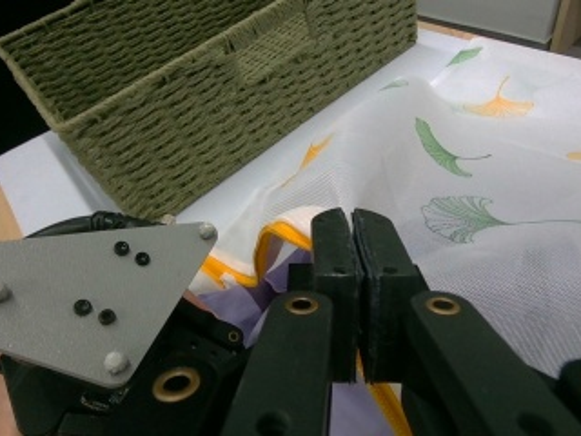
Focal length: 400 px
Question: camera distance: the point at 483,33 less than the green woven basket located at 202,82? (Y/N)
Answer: N

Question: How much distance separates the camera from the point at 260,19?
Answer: 32.2 centimeters

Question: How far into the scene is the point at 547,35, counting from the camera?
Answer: 121.1 centimeters

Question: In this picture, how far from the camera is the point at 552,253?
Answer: 24.8 centimeters

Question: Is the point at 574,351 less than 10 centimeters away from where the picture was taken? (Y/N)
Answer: N

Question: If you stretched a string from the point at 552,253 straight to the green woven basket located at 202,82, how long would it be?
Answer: 28.6 centimeters

